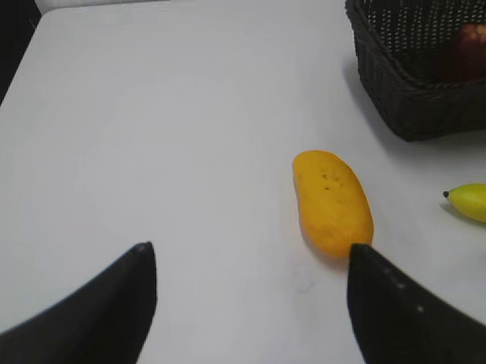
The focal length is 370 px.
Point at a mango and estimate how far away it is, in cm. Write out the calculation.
Pixel: (332, 202)
Endpoints: (299, 213), (367, 199)
Size in the image = √((367 − 299)² + (213 − 199)²) = 69 px
True size ≈ 6.0 cm
Depth = focal length × true size ÷ size in the image = 370 × 6.0 ÷ 69 = 32.2 cm
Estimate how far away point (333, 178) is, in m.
0.338
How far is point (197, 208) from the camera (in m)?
0.373
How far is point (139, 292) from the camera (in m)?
0.104
